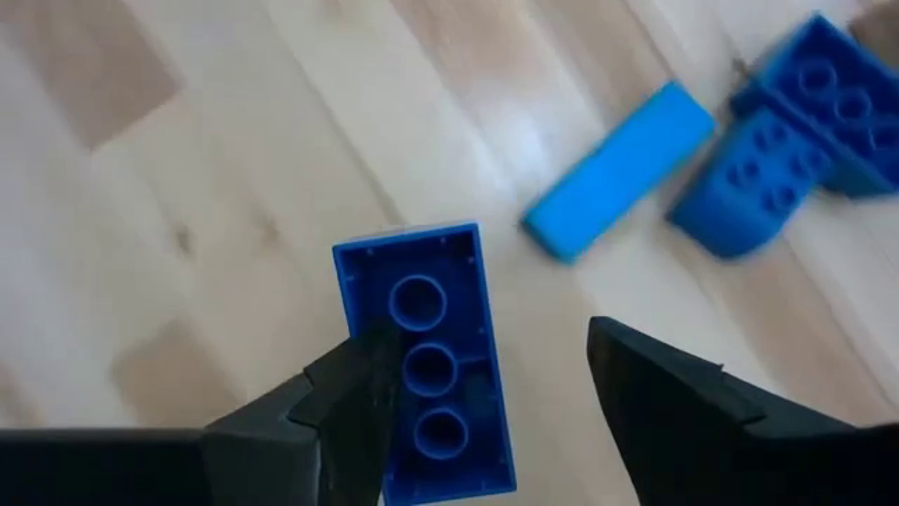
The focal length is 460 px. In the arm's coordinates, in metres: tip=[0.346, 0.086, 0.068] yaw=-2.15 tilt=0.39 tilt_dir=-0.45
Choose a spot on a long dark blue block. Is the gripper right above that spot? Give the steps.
Long dark blue block: at (426, 368)
Going straight down, the gripper lands at: (500, 330)
Gap right in the image ~ -0.019 m
Gap up in the image ~ -0.010 m
Image right, in the arm's axes = (cos(yaw), sin(yaw)) = (cos(-2.15), sin(-2.15)) = (-0.547, -0.837)
Image up, in the arm's axes = (-sin(yaw), cos(yaw)) = (0.837, -0.547)
Move = gap right * image right + gap up * image up = -0.019 * (-0.547, -0.837) + (-0.010) * (0.837, -0.547) = (0.002, 0.021) m
Target = tip + move = (0.346, 0.086) + (0.002, 0.021) = (0.348, 0.107) m
Distance to move = sqrt(0.002**2 + 0.021**2) = 0.021 m
Lined up (within 0.02 m)? 0.021 >= 0.02, so no
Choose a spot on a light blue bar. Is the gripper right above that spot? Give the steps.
Light blue bar: at (617, 172)
Going straight down, the gripper lands at: (500, 330)
Gap right in the image ~ 0.045 m
Gap up in the image ~ 0.050 m
Image right, in the arm's axes = (cos(yaw), sin(yaw)) = (cos(-2.15), sin(-2.15)) = (-0.547, -0.837)
Image up, in the arm's axes = (-sin(yaw), cos(yaw)) = (0.837, -0.547)
Move = gap right * image right + gap up * image up = 0.045 * (-0.547, -0.837) + 0.050 * (0.837, -0.547) = (0.017, -0.065) m
Target = tip + move = (0.346, 0.086) + (0.017, -0.065) = (0.363, 0.021) m
Distance to move = sqrt(0.017**2 + (-0.065)**2) = 0.067 m
Lined up (within 0.02 m)? 0.067 >= 0.02, so no
